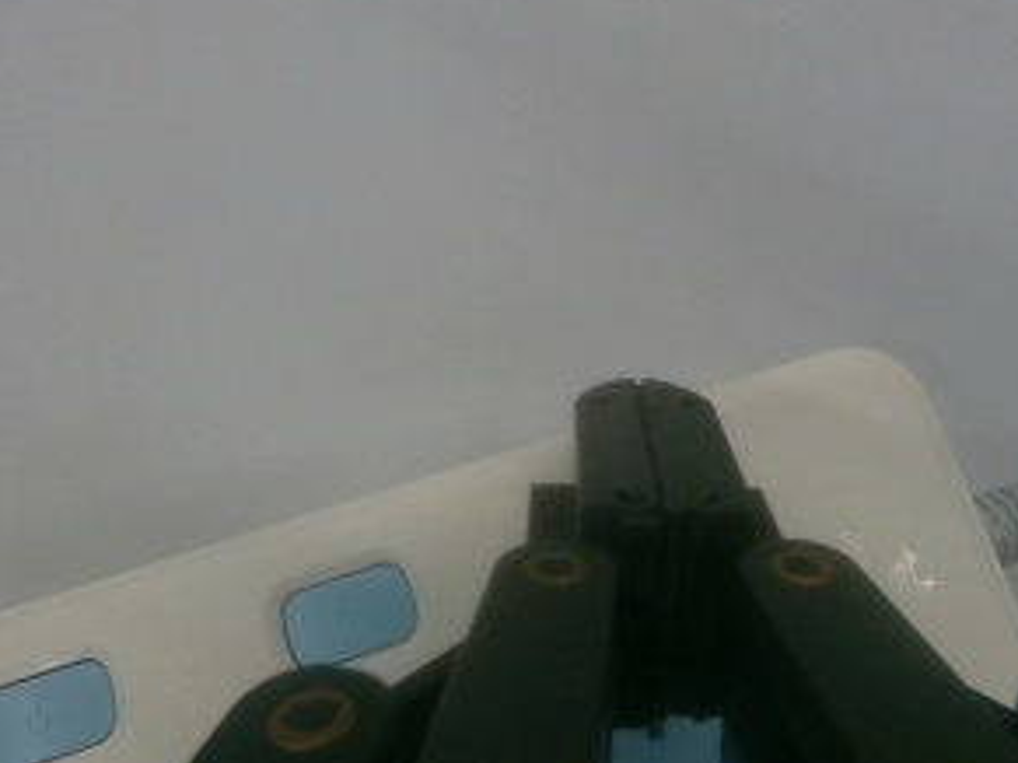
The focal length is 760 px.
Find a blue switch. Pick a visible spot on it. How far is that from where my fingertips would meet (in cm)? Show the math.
Where the fingertips would meet: at (629, 439), depth: about 11.2 cm
Blue switch: at (43, 719), depth: about 10.3 cm
Ahead = object depth - fingertip depth = 10.3 - 11.2 = -0.9 cm
Right of the fingertips: about -8.0 cm
Down from the fingertips: about 3.8 cm
Distance = sqrt(ahead^2 + right^2 + down^2) = sqrt((-0.9)^2 + (-8.0)^2 + 3.8^2) = 8.9 cm
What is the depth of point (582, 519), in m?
0.080
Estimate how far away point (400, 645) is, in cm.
10.7
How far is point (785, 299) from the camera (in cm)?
15.4
